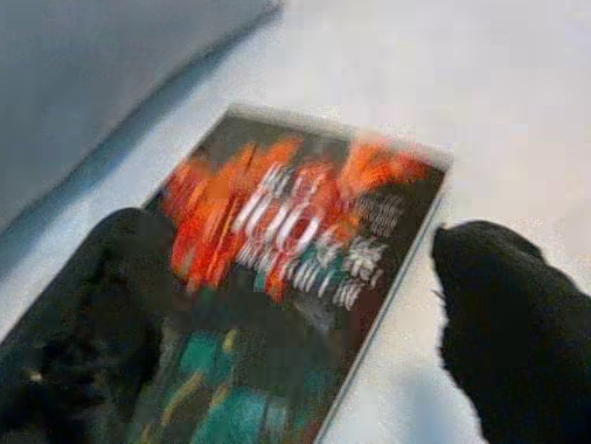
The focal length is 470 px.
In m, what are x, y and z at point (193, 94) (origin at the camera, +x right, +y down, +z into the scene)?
(-0.081, -0.100, 0.363)

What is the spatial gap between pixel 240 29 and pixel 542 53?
0.754 ft

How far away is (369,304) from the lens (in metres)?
0.222

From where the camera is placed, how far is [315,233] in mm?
248

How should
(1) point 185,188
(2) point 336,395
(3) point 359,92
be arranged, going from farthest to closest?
(3) point 359,92, (1) point 185,188, (2) point 336,395

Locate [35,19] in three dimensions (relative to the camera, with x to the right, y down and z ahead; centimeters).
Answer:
(-14.0, -10.9, 24.0)

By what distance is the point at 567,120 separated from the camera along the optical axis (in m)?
0.300

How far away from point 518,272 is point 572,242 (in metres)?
0.198

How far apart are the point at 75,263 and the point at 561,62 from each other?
0.361 metres

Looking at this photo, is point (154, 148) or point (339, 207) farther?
point (154, 148)

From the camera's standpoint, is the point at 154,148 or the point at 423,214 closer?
the point at 423,214

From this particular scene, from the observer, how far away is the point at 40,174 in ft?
0.881

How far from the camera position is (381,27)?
0.390 metres

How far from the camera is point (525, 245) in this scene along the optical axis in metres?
0.087

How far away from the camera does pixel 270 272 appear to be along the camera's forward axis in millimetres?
239

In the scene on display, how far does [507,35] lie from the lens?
362mm

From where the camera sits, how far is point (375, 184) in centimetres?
26.2

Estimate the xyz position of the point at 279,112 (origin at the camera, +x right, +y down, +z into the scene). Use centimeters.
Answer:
(-1.2, -7.9, 33.8)

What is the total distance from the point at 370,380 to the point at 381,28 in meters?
0.290

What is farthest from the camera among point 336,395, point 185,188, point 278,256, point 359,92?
point 359,92

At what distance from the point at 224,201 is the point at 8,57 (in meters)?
0.137

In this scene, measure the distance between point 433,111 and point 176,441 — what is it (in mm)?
248

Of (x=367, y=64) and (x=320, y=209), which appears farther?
(x=367, y=64)
